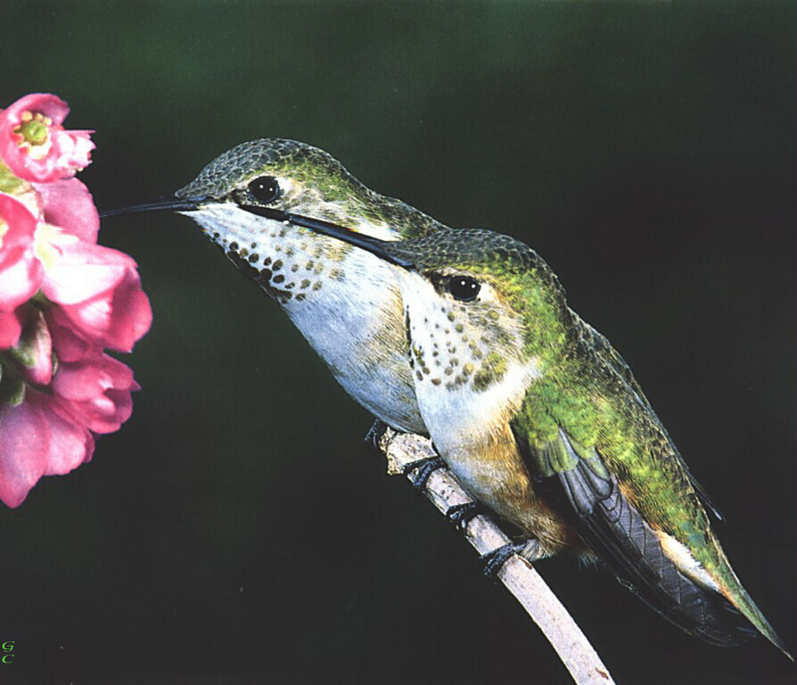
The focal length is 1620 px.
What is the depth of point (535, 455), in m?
0.232
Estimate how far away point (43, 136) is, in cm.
17.2
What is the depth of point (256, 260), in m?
0.240
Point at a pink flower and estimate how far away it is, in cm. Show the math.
Pixel: (99, 296)
Edge pixels: (60, 254), (137, 339)
Span in pixels = √((137 - 60)² + (339 - 254)²) = 115 px
Real span ≈ 1.2 cm
Distance = focal length × real span / span in pixels = 1620 × 1.2 / 115 = 16.9 cm
